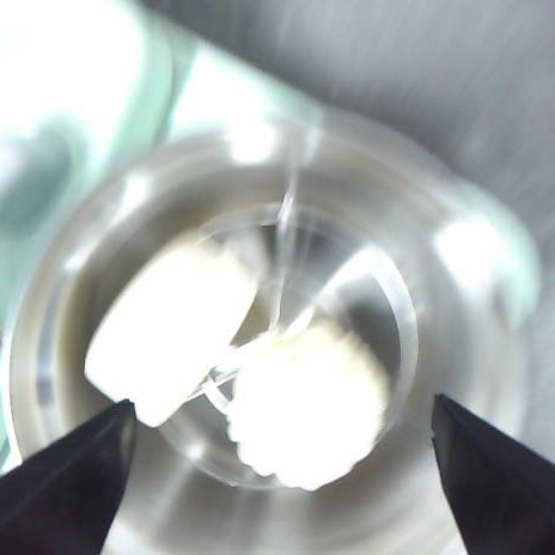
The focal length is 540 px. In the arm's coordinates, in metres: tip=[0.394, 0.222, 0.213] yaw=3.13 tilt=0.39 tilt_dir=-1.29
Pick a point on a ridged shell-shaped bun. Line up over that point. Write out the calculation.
Ridged shell-shaped bun: pixel (308, 404)
Spot straight below the gripper: (305, 374)
Offset right in the image ~ 0.001 m
Offset up in the image ~ -0.010 m
Image right, in the arm's axes = (cos(yaw), sin(yaw)) = (cos(3.13), sin(3.13)) = (-1.000, 0.012)
Image up, in the arm's axes = (-sin(yaw), cos(yaw)) = (-0.012, -1.000)
Move = offset right * image right + offset up * image up = 0.001 * (-1.000, 0.012) + (-0.010) * (-0.012, -1.000) = (-0.001, 0.010) m
Goal = tip + move = (0.394, 0.222) + (-0.001, 0.010) = (0.393, 0.232) m
Length of the move = sqrt((-0.001)**2 + 0.010**2) = 0.010 m
Lined up to begin with (within 0.02 m)? 0.010 < 0.02, so yes
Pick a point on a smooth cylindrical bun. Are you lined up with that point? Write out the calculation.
Smooth cylindrical bun: pixel (172, 325)
Spot straight below the gripper: (305, 374)
Offset right in the image ~ -0.041 m
Offset up in the image ~ 0.016 m
Image right, in the arm's axes = (cos(yaw), sin(yaw)) = (cos(3.13), sin(3.13)) = (-1.000, 0.012)
Image up, in the arm's axes = (-sin(yaw), cos(yaw)) = (-0.012, -1.000)
Move = offset right * image right + offset up * image up = -0.041 * (-1.000, 0.012) + 0.016 * (-0.012, -1.000) = (0.041, -0.016) m
Goal = tip + move = (0.394, 0.222) + (0.041, -0.016) = (0.435, 0.206) m
Length of the move = sqrt(0.041**2 + (-0.016)**2) = 0.044 m
Lined up (within 0.02 m)? 0.044 >= 0.02, so no
